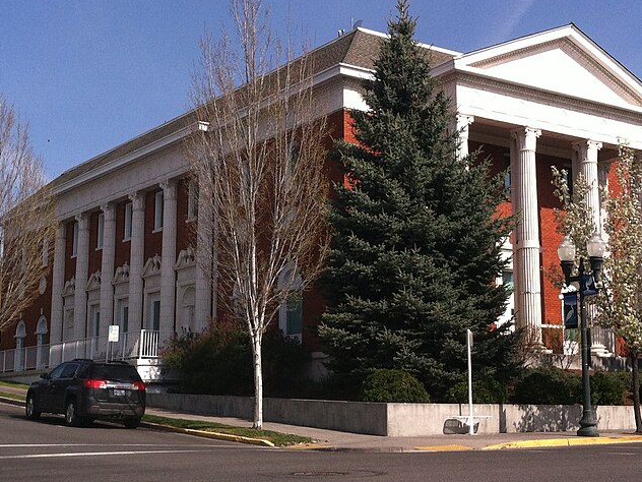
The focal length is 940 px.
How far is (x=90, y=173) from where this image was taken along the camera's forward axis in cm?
4823

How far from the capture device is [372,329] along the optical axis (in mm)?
25323

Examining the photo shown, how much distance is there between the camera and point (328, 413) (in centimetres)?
2478

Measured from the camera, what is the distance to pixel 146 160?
144 ft

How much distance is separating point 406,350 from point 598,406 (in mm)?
6365

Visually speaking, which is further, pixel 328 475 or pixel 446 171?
pixel 446 171

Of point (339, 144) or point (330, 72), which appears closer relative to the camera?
point (339, 144)

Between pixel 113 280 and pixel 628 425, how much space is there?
90.5 ft

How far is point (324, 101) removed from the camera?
106 feet

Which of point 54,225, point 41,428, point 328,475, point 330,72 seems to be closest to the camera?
point 328,475

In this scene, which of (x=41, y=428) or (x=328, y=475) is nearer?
(x=328, y=475)

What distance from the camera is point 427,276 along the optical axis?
25.3m

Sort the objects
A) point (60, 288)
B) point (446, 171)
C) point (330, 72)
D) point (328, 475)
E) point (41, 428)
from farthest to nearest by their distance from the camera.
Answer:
point (60, 288), point (330, 72), point (446, 171), point (41, 428), point (328, 475)

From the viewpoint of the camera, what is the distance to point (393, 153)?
2674 cm

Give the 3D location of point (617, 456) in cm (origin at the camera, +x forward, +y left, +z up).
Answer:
(1597, -504, -366)

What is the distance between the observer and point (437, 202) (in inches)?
1053

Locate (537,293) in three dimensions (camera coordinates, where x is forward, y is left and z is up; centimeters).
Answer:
(3332, -770, -186)

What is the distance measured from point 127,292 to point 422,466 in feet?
109

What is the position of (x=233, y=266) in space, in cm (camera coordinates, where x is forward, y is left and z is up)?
(2499, 234, -69)

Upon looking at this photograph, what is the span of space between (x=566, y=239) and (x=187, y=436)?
1094cm

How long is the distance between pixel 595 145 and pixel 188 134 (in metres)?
17.3

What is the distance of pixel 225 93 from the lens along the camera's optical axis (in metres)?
25.3

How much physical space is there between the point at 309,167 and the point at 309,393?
7.50 metres
